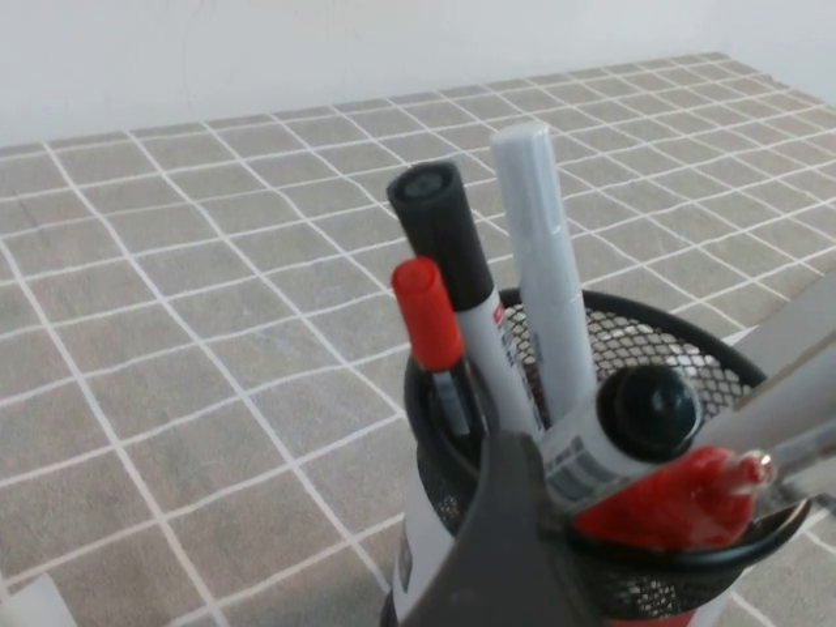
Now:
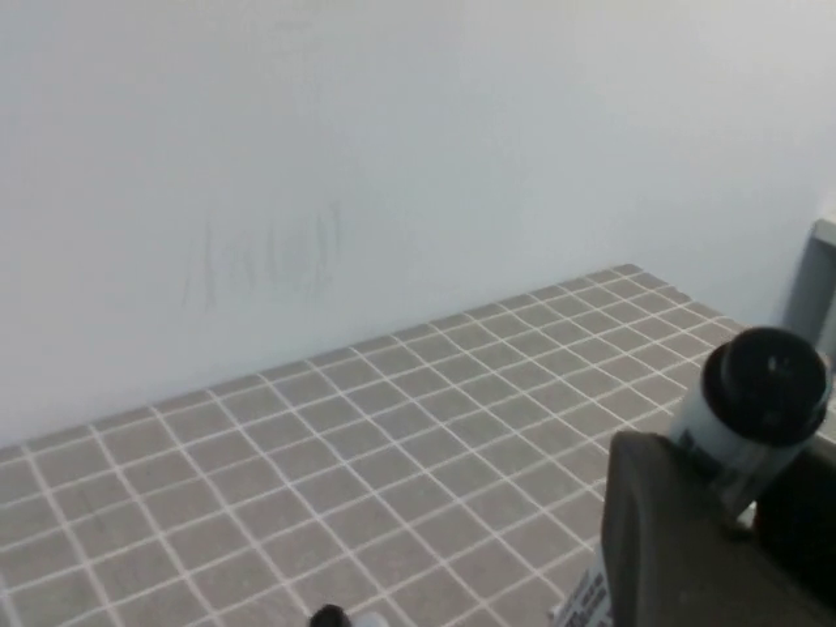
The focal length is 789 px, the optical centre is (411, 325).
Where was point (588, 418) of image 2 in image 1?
[684, 182]
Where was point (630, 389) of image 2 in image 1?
[731, 159]
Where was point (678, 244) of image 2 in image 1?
[766, 37]
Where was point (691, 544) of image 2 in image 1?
on the gripper
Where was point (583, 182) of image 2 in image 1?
out of view
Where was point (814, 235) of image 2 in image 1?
out of view
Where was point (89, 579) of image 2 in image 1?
[25, 295]
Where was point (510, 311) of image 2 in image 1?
[573, 81]
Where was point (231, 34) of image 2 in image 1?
out of view
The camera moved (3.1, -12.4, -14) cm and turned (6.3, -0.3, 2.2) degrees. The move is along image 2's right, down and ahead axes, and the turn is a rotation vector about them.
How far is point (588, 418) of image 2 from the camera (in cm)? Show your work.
Same point in image 1: (684, 182)
Lens distortion: small
Without the rotation = (684, 182) rotated by (-6.3, 0.3, -2.2) degrees = (681, 260)
Disparity in y = 260 − 418 = -158 px
Pixels from centre = 260 − 325 = -65 px
Depth = (focal length × move down − pixels from centre × move ahead) ÷ disparity = (789 × (-12.4) − (-65) × (-14)) ÷ (-158) = (-9783.6 − 910) ÷ (-158) = -10693.6 ÷ (-158) = 67.7 cm
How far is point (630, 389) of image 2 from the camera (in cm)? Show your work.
Same point in image 1: (731, 159)
Lens distortion: small
Without the rotation = (731, 159) rotated by (-6.3, 0.3, -2.2) degrees = (725, 236)
Disparity in y = 236 − 389 = -153 px
Pixels from centre = 236 − 325 = -89 px
Depth = (focal length × move down − pixels from centre × move ahead) ÷ disparity = (789 × (-12.4) − (-89) × (-14)) ÷ (-153) = (-9783.6 − 1246) ÷ (-153) = -11029.6 ÷ (-153) = 72.1 cm
